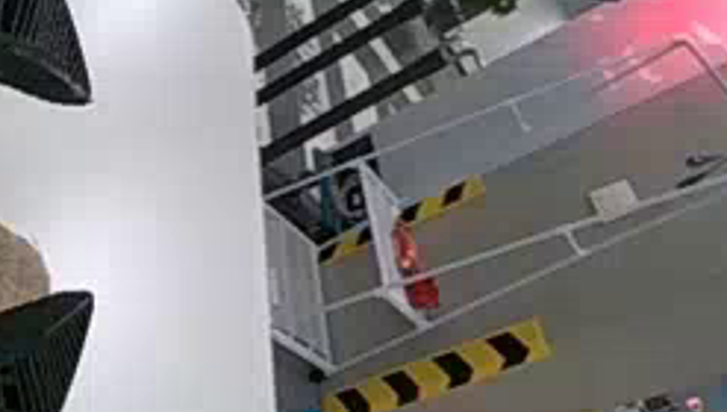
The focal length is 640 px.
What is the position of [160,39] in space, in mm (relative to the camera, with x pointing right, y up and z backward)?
(-187, 153, -572)

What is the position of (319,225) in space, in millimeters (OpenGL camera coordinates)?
(-196, -82, -2768)

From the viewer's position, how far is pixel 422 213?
2.477 metres

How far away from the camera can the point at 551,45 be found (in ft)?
8.525

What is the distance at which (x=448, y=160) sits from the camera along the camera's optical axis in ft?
8.181

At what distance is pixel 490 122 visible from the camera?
8.124ft

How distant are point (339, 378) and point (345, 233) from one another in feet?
1.955

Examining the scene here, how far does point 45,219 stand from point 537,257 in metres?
1.939

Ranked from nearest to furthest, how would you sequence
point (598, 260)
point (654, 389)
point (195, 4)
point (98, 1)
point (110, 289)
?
point (110, 289), point (98, 1), point (195, 4), point (598, 260), point (654, 389)

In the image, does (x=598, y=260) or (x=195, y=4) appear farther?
(x=598, y=260)

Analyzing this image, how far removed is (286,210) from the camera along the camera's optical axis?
8.591ft

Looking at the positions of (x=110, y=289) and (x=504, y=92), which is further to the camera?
(x=504, y=92)

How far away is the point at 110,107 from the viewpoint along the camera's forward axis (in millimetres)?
458

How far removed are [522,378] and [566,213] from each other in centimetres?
56.5

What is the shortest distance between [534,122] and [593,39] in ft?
1.417

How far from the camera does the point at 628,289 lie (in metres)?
1.941

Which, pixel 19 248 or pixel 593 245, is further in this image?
pixel 593 245

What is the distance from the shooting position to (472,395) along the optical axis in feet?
7.207

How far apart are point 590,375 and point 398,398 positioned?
652 mm

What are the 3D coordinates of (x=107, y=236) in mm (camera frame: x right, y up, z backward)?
(-163, -20, -397)

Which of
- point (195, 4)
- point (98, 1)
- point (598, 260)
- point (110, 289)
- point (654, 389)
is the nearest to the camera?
point (110, 289)

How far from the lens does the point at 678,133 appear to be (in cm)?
211.6

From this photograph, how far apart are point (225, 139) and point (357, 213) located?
2.032 metres
